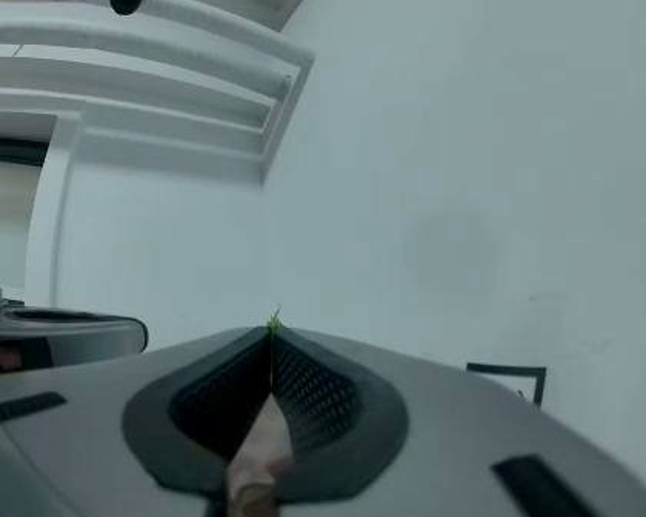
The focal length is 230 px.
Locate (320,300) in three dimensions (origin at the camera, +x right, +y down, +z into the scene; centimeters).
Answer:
(-0.6, 13.9, 77.9)

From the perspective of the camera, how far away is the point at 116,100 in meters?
0.562

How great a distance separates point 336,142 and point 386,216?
0.285 metres

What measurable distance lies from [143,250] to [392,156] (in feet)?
2.962

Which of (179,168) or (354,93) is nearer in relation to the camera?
(354,93)

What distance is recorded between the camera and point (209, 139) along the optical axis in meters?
0.857

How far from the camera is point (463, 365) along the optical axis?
450 millimetres

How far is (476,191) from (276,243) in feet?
2.449

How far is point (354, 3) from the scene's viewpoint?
48.1 cm

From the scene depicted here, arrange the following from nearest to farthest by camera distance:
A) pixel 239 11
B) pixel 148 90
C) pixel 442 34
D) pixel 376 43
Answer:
pixel 442 34 < pixel 376 43 < pixel 148 90 < pixel 239 11

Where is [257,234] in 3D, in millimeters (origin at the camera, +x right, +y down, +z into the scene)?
(-301, -106, 1047)

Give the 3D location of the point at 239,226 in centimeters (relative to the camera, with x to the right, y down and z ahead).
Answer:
(-37.1, -13.5, 98.4)

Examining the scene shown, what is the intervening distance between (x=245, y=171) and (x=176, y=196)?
1.132 ft

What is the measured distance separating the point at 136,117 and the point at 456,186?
1119mm

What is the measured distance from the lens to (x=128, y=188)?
66.1 centimetres

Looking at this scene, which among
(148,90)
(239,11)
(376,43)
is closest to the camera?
(376,43)

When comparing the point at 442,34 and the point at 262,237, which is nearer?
the point at 442,34

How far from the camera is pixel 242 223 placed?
0.993 metres

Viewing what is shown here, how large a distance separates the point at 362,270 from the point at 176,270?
0.704m

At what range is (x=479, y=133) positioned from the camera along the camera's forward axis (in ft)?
1.230

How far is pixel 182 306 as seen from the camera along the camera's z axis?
0.840m

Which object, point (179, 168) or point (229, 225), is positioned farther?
point (229, 225)

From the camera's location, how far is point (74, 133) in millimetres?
472
